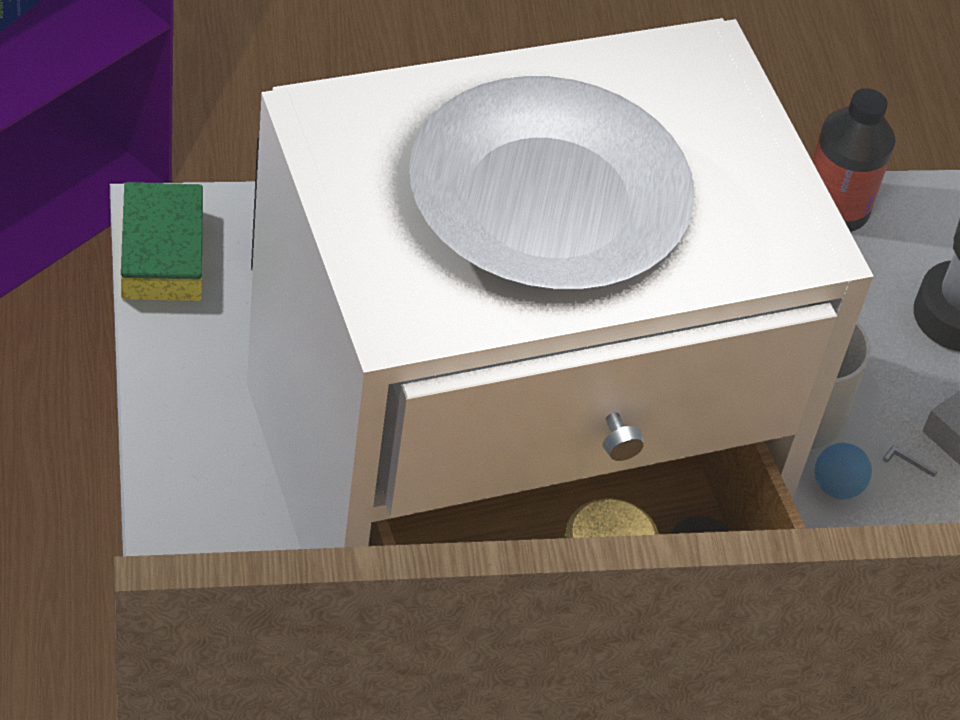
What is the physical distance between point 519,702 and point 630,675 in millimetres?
62

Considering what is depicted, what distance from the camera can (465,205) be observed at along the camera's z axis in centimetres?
159.3

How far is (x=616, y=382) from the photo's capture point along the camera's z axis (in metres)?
1.581

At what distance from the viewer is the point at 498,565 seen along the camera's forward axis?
1194 millimetres

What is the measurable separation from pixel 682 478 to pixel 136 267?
46.4 centimetres

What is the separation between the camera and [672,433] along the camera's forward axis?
5.423 feet

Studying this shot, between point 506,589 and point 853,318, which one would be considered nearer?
point 506,589

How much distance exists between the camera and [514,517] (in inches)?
71.74

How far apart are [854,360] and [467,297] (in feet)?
1.544

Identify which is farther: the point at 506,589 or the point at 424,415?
the point at 424,415

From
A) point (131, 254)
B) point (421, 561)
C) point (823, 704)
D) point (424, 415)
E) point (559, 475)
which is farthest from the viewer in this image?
point (131, 254)

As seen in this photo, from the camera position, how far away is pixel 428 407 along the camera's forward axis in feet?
5.038

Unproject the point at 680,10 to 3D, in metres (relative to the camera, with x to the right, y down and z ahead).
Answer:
(0.297, -0.517, 3.563)

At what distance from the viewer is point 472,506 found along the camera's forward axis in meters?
1.809

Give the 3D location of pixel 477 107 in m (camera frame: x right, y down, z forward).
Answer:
(-0.002, -0.171, 1.635)

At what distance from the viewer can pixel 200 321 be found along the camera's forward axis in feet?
6.343

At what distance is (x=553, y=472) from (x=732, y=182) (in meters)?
0.232
